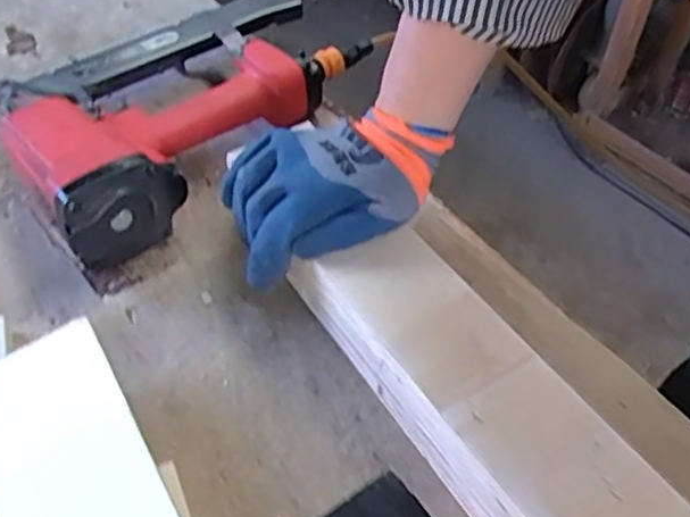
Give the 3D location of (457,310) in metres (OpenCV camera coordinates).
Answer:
(0.068, 0.031, 0.442)

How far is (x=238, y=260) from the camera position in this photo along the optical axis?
555mm

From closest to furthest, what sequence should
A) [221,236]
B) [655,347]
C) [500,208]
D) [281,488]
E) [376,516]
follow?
[376,516], [281,488], [221,236], [655,347], [500,208]

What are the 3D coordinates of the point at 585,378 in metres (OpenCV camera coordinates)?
(0.162, 0.080, 0.491)

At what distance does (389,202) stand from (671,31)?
1328 mm

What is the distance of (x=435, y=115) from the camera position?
0.472m

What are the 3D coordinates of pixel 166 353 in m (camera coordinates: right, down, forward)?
(-0.122, 0.065, 0.502)

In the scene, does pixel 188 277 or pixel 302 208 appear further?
pixel 188 277

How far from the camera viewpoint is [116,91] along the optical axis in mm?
655

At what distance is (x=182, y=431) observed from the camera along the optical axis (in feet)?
1.513

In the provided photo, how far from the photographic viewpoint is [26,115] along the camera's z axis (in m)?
0.583

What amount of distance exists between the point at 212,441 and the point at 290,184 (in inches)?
6.63

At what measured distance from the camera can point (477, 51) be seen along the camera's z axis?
0.452m

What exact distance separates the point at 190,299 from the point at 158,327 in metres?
0.030

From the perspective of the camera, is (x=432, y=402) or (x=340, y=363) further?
(x=340, y=363)

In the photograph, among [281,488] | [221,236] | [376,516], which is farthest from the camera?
[221,236]

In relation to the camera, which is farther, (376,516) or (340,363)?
(340,363)

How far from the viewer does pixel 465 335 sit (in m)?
0.429

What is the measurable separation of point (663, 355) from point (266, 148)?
100.0 cm

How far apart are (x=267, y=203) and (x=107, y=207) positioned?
0.123 meters

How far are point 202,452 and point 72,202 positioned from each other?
18.9 centimetres

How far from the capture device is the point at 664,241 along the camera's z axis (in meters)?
1.393

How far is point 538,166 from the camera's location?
1.519m
